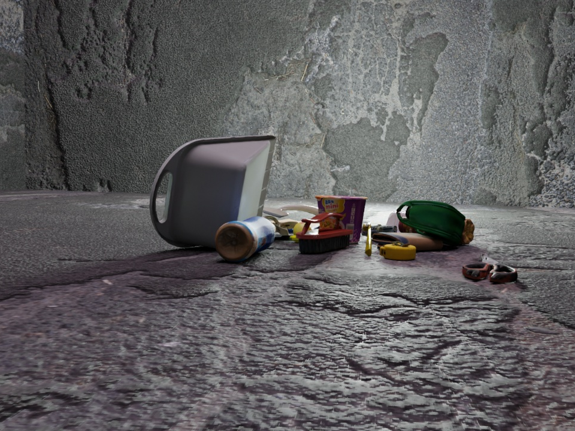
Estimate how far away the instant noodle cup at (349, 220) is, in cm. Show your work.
Edge pixels: (315, 198), (367, 198)
Physical size ≈ 11.0 cm
Size in the image = 367 - 315 = 52 px
Focal length ≈ 550 px
Distance from the camera = focal length * physical size / size in the image = 550 * 11.0 / 52 = 116.3 cm
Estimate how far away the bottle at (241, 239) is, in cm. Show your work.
Edge pixels: (215, 245), (275, 233)
Physical size ≈ 10.7 cm
Size in the image = sqrt((275 - 215)^2 + (245 - 233)^2) = 61 px
Distance from the camera = focal length * physical size / size in the image = 550 * 10.7 / 61 = 96.5 cm
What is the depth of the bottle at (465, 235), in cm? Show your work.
Edge pixels: (399, 229), (474, 225)
Physical size ≈ 17.1 cm
Size in the image = sqrt((474 - 399)^2 + (229 - 225)^2) = 75 px
Distance from the camera = focal length * physical size / size in the image = 550 * 17.1 / 75 = 125.4 cm
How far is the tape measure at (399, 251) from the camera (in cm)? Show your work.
Edge pixels: (379, 251), (416, 251)
Physical size ≈ 6.5 cm
Size in the image = 416 - 379 = 37 px
Distance from the camera = focal length * physical size / size in the image = 550 * 6.5 / 37 = 96.6 cm
